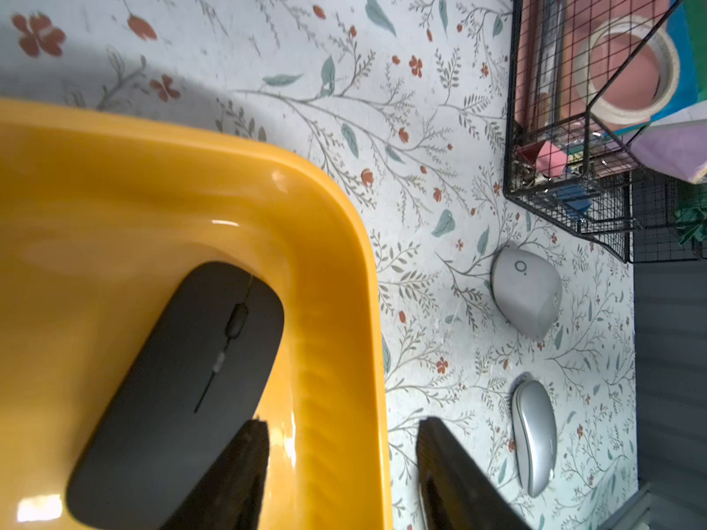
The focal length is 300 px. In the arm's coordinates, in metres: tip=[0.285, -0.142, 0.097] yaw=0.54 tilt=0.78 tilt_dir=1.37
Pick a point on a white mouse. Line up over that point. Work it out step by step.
White mouse: pixel (526, 278)
Spot straight below the gripper: (271, 384)
Offset right in the picture ≈ 0.251 m
Offset up in the picture ≈ 0.053 m
Picture right, in the arm's axes = (cos(yaw), sin(yaw)) = (cos(0.54), sin(0.54)) = (0.858, 0.514)
Picture up, in the arm's axes = (-sin(yaw), cos(yaw)) = (-0.514, 0.858)
Move = offset right × picture right + offset up × picture up = 0.251 × (0.858, 0.514) + 0.053 × (-0.514, 0.858) = (0.188, 0.174) m
Goal = tip + move = (0.285, -0.142) + (0.188, 0.174) = (0.473, 0.032) m
Length of the move = √(0.188² + 0.174²) = 0.256 m
Lined up already (within 0.02 m)? 0.256 ≥ 0.02, so no
